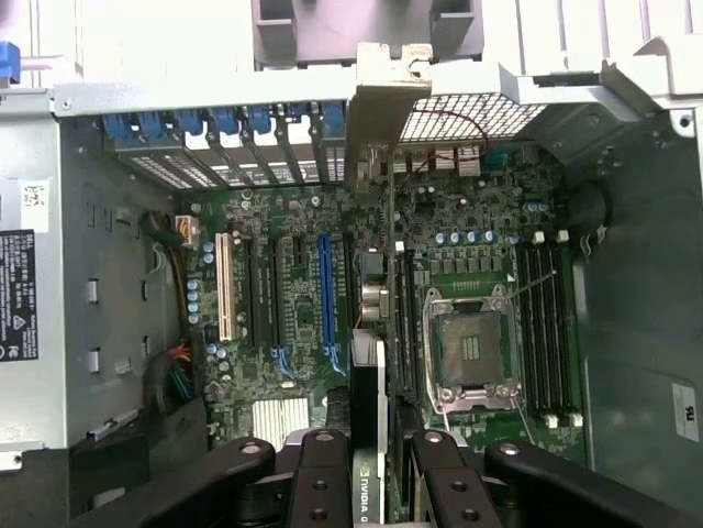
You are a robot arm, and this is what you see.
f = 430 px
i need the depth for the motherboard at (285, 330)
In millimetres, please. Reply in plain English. The motherboard at (285, 330) is at a depth of 355 mm.
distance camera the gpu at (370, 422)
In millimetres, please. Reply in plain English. In camera coordinates, the gpu at (370, 422) has a depth of 130 mm.
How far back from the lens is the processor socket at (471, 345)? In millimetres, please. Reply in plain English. From where the picture was taken, the processor socket at (471, 345) is about 357 mm away.
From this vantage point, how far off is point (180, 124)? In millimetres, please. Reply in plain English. Along the camera's viewing axis, point (180, 124) is 245 mm out.
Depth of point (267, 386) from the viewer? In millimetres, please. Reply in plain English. The distance from the camera to point (267, 386) is 353 mm.
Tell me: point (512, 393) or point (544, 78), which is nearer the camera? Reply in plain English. From the camera's viewpoint, the closer of point (512, 393) and point (544, 78) is point (544, 78).
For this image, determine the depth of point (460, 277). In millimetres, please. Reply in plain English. As far as I can tell, point (460, 277) is 360 mm from the camera.
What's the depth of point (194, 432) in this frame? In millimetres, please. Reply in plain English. Point (194, 432) sits 313 mm from the camera.
